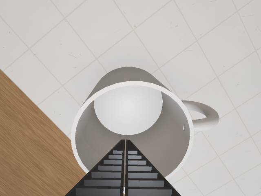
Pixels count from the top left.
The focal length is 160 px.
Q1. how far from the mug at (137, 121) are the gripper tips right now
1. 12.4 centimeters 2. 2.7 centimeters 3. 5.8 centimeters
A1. 3.

